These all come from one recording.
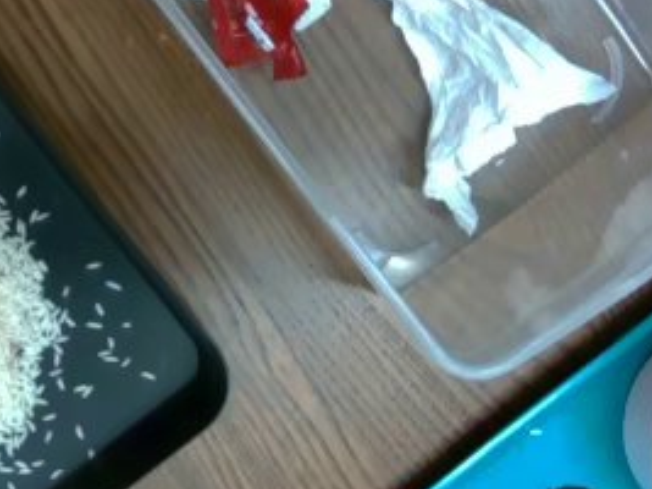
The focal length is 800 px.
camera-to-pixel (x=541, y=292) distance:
0.395 meters
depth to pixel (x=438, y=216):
0.379 meters
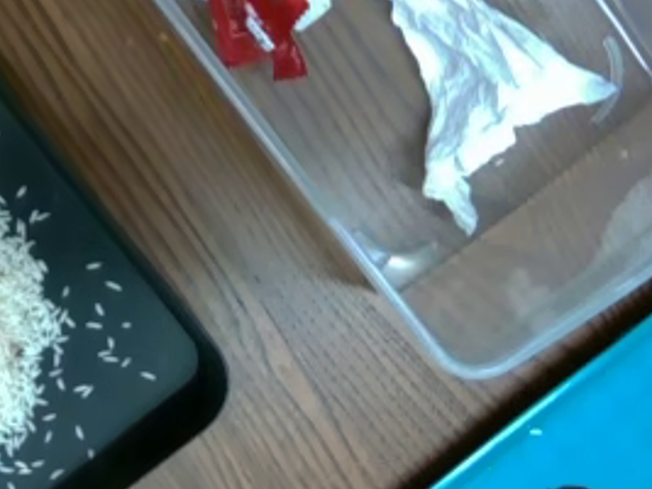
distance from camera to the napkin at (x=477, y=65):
0.353 meters
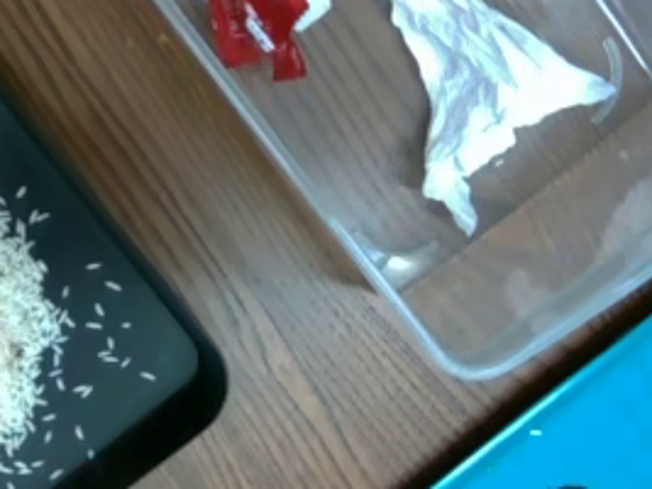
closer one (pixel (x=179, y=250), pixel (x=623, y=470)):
Pixel (x=179, y=250)
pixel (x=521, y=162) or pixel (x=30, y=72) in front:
Pixel (x=30, y=72)
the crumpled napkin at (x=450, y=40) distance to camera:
0.353 meters
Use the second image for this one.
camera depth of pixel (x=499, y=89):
0.356 meters
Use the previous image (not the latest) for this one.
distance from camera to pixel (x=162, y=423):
0.360 meters
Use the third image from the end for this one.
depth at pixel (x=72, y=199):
0.341 meters
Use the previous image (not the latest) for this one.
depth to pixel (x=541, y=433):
0.399 meters
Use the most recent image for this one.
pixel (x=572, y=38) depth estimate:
0.384 meters
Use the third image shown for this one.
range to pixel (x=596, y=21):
0.386 meters
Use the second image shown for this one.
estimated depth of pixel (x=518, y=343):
0.290 meters
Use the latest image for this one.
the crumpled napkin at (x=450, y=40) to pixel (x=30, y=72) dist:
0.182 meters
